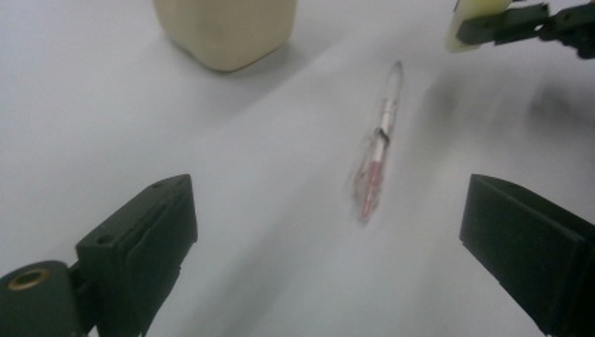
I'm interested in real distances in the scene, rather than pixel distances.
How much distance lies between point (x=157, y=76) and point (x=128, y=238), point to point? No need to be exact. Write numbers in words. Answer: Eighteen centimetres
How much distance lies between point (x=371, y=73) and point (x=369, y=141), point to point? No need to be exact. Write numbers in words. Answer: Seven centimetres
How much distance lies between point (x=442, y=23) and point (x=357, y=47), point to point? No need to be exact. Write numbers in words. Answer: Eleven centimetres
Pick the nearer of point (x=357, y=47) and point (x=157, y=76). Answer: Point (x=157, y=76)
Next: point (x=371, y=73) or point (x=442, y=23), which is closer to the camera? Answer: Point (x=371, y=73)
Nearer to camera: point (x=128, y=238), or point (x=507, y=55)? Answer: Point (x=128, y=238)
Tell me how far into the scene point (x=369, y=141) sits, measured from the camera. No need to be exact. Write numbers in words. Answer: Twenty centimetres
